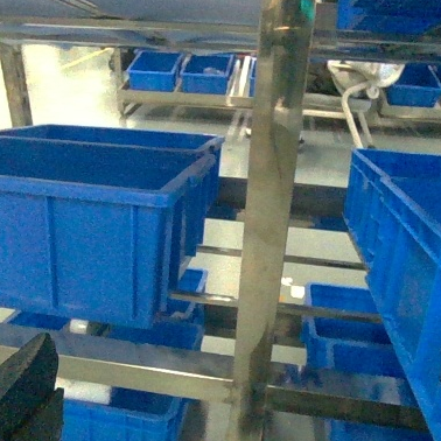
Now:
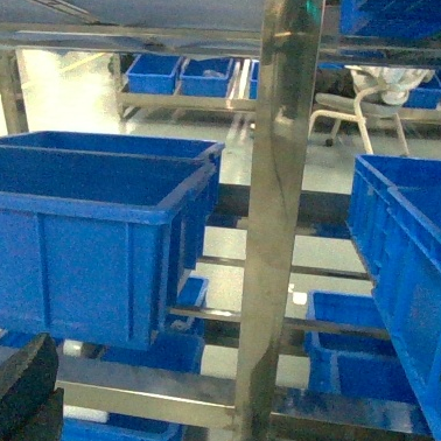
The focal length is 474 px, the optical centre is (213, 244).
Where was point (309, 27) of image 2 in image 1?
[305, 22]
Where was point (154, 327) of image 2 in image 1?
[157, 307]
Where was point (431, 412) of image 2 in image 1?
[418, 386]
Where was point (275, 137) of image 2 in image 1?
[273, 124]
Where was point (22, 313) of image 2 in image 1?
[31, 294]
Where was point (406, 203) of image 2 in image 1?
[397, 191]
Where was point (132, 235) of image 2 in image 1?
[136, 217]
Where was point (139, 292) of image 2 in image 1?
[142, 272]
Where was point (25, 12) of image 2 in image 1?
[35, 5]
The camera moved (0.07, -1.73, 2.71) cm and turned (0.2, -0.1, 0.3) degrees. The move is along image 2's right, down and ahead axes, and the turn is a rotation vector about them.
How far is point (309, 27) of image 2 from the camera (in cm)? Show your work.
Same point in image 1: (305, 22)
Lens distortion: small
With the camera's turn undone = (305, 22) rotated by (-0.2, 0.1, -0.3) degrees = (305, 23)
Parallax in x = 305 - 309 = -4 px, too small to triangulate
Estimated depth ≈ 29.8 cm
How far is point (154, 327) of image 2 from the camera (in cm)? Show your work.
Same point in image 1: (157, 307)
Lens distortion: small
With the camera's turn undone = (157, 307) rotated by (-0.2, 0.1, -0.3) degrees = (158, 309)
Parallax in y = 309 - 327 = -18 px
Pixels from centre = 309 - 244 = 65 px
Depth = (focal length × move down - pixels from centre × move ahead) / parallax = (474 × (-1.73) - 65 × 2.71) / (-18) = (-820.02 - 176.15) / (-18) = -996.17 / (-18) = 55.3 cm
